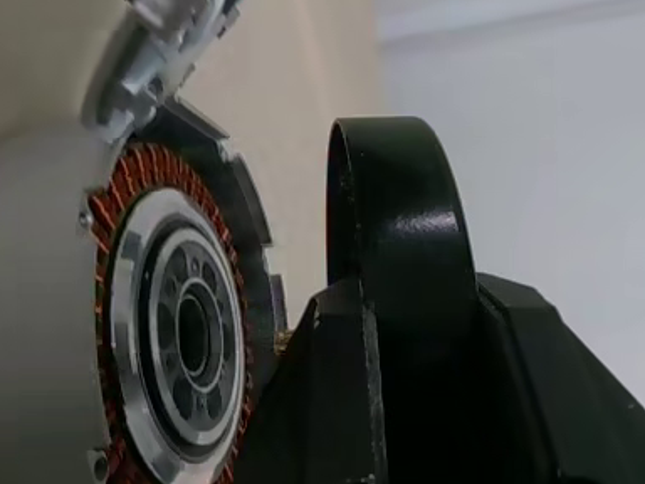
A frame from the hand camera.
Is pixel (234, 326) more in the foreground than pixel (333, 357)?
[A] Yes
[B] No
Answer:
B
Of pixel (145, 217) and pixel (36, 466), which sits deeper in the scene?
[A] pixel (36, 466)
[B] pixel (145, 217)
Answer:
B
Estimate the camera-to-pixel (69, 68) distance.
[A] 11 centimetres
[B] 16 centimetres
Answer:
B
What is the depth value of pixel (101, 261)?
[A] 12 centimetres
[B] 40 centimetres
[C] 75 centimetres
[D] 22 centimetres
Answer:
A
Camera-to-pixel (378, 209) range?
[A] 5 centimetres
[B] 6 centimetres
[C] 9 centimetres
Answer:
C
